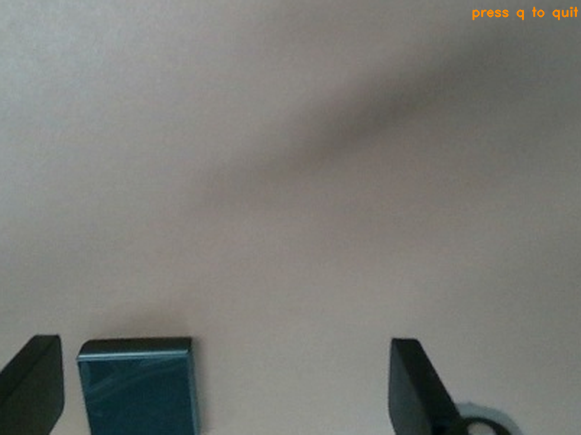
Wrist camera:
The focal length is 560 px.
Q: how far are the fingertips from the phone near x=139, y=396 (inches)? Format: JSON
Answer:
{"answer_in": 9.1}
